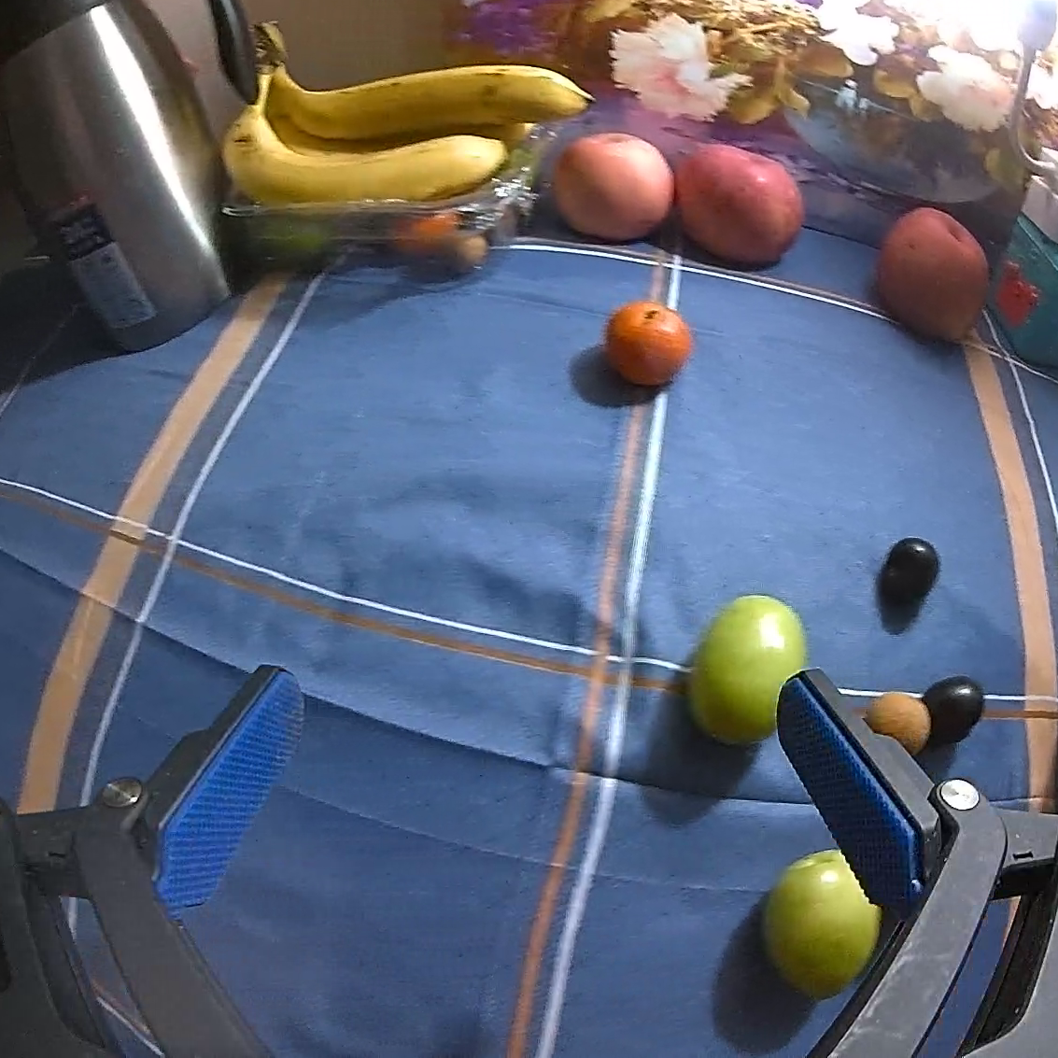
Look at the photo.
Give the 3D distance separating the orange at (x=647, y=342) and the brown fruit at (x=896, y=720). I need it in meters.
Around 0.185 m
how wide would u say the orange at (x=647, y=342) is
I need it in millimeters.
Around 40 mm
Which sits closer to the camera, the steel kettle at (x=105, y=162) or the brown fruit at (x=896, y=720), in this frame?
The brown fruit
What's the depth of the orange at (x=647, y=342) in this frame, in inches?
Around 9.5 in
